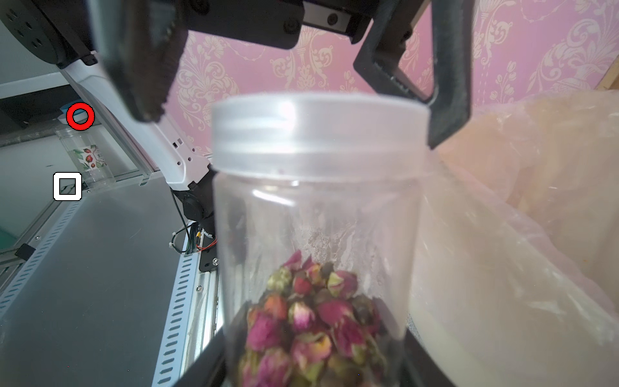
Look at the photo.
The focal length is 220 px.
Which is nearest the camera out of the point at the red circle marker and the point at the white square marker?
the point at the red circle marker

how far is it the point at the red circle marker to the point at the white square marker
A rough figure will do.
approx. 254 mm

